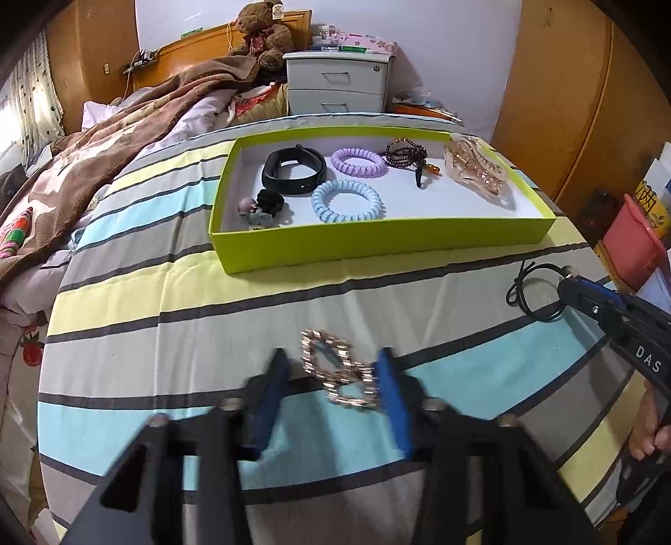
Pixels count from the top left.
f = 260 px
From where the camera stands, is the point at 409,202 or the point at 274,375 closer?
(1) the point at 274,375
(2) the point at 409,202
(1) the point at 274,375

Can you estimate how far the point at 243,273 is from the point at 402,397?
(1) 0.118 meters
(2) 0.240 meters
(1) 0.118 meters

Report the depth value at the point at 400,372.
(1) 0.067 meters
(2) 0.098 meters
(2) 0.098 meters

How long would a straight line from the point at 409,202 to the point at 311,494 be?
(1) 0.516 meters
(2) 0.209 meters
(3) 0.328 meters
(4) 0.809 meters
(2) 0.209 meters

